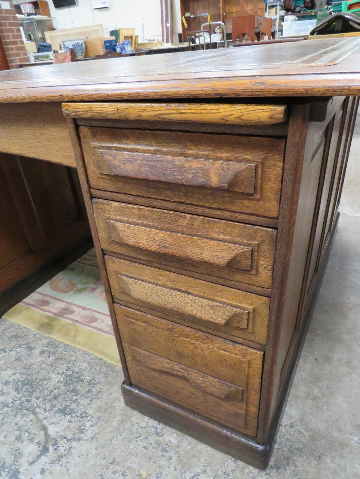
Q: Estimate depth: the point at 127,143. A rough figure will do.
A: 784 mm.
Q: Estimate the distance between the camera and the carved drawer pull at pixel 178,170. A rough figure will do.
A: 751 mm.
Q: what is distance of the drawer front at pixel 188,167 to the camera
A rough figure will do.
A: 739 mm.
Q: Report the depth value at the point at 217,209. A rough figure will do.
A: 766 mm.
Q: does the point at 237,233 exceed 1800 mm in distance from the camera
(yes/no)
A: No.
